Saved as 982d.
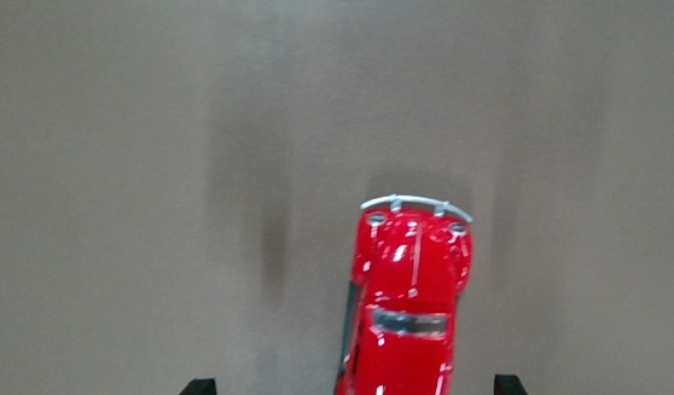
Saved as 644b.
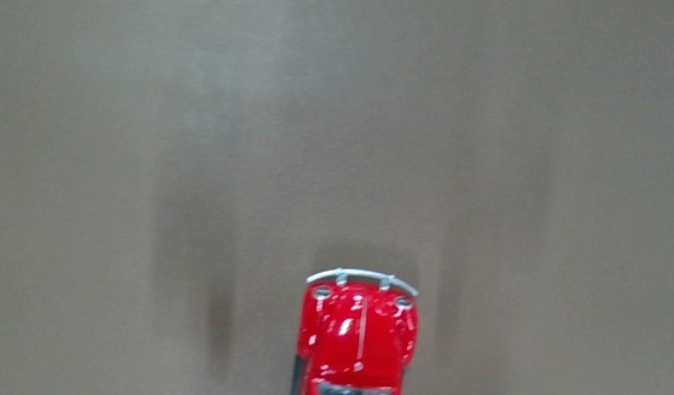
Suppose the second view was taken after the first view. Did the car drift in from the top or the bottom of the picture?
The top.
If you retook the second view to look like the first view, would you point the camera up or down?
Down.
